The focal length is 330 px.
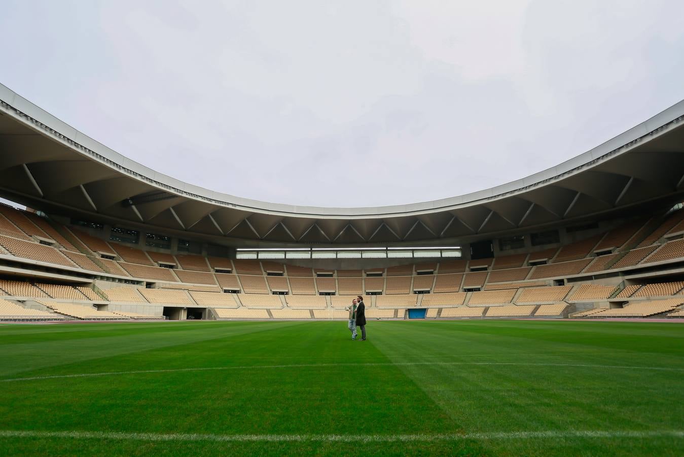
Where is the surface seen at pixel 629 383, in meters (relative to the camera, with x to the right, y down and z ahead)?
(3.45, 1.85, 3.94)

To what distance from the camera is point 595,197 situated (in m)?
34.0

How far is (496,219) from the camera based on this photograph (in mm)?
43688

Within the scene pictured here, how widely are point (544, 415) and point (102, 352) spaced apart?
26.5 ft

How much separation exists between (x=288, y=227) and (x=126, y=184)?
2110cm

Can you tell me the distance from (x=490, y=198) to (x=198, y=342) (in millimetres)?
35792

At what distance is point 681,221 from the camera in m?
31.6

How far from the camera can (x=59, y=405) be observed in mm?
3197

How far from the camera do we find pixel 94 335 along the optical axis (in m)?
11.5

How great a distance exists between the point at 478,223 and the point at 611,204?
14.2m

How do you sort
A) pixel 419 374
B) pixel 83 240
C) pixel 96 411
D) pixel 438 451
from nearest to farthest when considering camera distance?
pixel 438 451
pixel 96 411
pixel 419 374
pixel 83 240

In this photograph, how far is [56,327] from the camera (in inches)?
611

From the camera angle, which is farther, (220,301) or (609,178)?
(220,301)

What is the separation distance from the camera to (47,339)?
30.9 feet

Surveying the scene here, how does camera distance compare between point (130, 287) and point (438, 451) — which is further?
point (130, 287)

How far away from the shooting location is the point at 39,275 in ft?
94.6

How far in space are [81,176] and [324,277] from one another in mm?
33503

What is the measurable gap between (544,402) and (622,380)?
181cm

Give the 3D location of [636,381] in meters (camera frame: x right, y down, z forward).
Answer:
(3.59, 1.87, 4.01)

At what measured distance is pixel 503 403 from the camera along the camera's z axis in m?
3.18

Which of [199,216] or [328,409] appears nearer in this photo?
[328,409]

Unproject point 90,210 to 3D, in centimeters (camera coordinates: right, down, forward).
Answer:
(-2777, -193, 3625)

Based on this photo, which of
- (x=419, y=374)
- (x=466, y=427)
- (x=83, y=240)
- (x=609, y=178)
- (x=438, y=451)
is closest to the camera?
(x=438, y=451)
